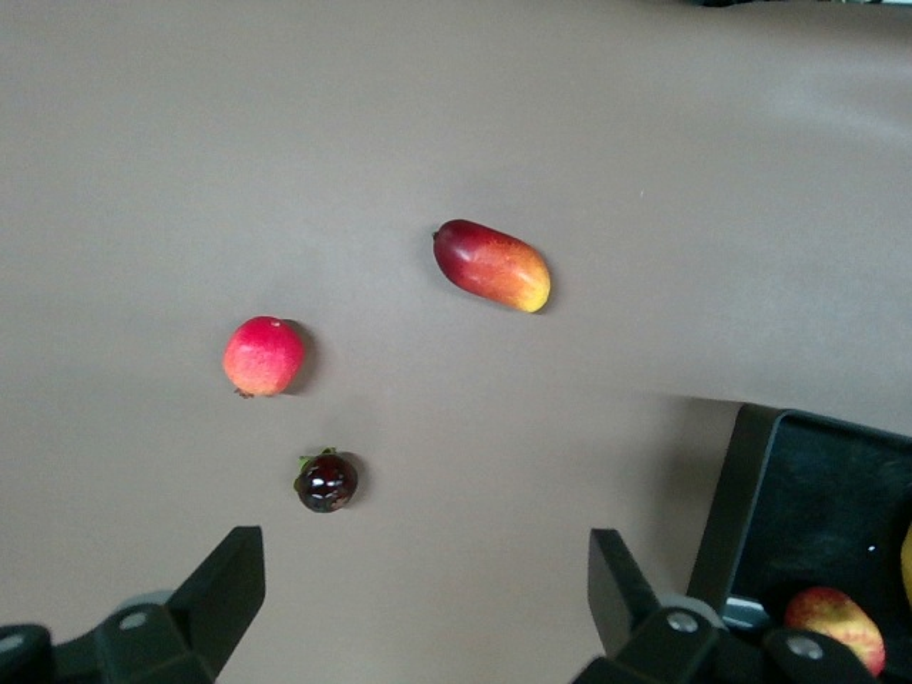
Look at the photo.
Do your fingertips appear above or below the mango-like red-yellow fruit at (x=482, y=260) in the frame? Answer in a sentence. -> In the frame, the fingertips are below the mango-like red-yellow fruit at (x=482, y=260).
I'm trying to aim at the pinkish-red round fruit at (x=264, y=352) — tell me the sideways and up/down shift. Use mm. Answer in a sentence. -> Jog 181 mm left and 25 mm up.
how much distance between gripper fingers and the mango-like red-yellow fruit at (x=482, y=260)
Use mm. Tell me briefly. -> Approximately 374 mm.
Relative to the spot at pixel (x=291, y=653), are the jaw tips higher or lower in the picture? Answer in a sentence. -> In the picture, the jaw tips appear higher than the spot at pixel (x=291, y=653).
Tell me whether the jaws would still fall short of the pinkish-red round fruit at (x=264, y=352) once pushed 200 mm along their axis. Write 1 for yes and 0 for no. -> 1
